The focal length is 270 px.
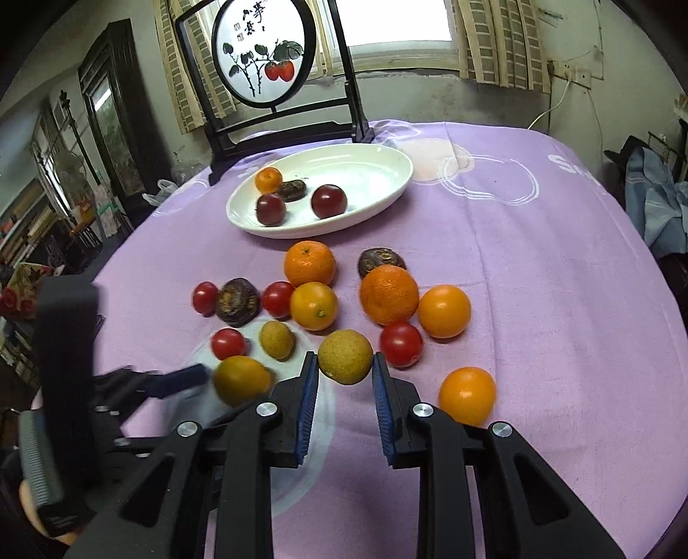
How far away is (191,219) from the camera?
40.2 centimetres

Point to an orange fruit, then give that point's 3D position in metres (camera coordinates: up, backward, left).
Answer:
(468, 394), at (-0.055, -0.126, -0.067)

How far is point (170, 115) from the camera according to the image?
1025mm

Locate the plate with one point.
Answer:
[386,188]

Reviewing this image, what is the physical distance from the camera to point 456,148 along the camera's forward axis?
36.6 centimetres

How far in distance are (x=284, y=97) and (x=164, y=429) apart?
1.769 feet

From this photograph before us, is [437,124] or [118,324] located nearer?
[118,324]

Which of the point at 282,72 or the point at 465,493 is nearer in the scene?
the point at 465,493

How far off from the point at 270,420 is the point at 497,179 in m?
0.373

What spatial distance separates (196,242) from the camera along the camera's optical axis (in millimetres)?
345

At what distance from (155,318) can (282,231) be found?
189mm

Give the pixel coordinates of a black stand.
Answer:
[262, 56]

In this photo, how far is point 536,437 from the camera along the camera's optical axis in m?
0.115

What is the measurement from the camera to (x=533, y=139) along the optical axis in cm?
36.7

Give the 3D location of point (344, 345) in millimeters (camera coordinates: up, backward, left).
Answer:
(-22, -112, 0)

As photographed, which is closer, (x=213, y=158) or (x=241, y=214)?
(x=241, y=214)

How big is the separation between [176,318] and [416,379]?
9.83 inches

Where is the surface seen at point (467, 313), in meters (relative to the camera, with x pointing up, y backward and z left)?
(-0.014, -0.165, -0.082)

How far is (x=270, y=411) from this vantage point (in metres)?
0.074

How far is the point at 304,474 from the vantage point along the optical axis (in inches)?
5.37

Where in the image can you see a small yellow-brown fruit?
[345, 355]
